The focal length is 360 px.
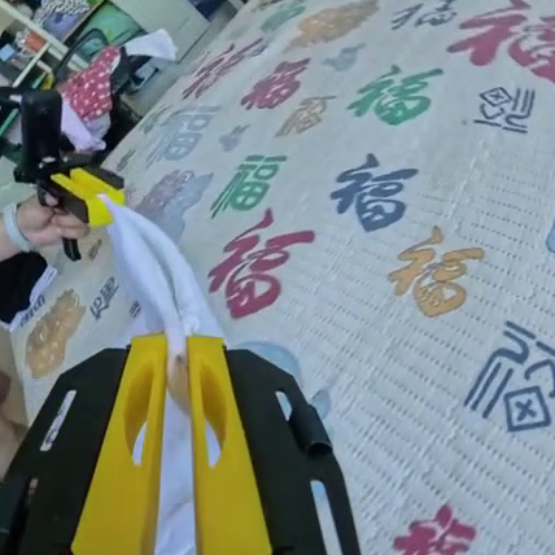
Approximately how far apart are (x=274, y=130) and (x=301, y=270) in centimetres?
25.7

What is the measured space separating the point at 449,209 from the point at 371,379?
155mm

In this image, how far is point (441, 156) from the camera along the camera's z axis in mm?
334

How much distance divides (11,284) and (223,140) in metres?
0.553

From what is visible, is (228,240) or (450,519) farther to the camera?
(228,240)

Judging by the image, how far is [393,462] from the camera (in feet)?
0.721

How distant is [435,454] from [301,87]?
0.514 meters

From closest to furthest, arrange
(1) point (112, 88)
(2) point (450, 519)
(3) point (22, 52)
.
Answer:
(2) point (450, 519) → (1) point (112, 88) → (3) point (22, 52)

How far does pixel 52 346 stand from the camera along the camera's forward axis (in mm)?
531

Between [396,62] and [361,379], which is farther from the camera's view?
[396,62]

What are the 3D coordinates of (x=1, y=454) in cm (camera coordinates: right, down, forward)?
(-50.1, 32.1, 48.8)

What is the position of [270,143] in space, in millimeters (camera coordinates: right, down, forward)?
(-3, -183, 497)

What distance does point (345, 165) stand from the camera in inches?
15.53

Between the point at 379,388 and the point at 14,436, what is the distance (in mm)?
680

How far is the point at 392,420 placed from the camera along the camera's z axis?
0.237 metres

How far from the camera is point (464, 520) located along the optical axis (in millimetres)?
178

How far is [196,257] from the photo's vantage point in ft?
1.480

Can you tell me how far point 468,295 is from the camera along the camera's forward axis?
0.841 ft

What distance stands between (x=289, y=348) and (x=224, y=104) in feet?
1.716

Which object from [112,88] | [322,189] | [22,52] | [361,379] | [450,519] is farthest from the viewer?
[22,52]

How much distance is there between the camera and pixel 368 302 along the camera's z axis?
0.296 m

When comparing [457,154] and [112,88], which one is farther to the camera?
[112,88]

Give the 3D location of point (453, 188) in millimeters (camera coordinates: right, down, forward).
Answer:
(154, -79, 310)
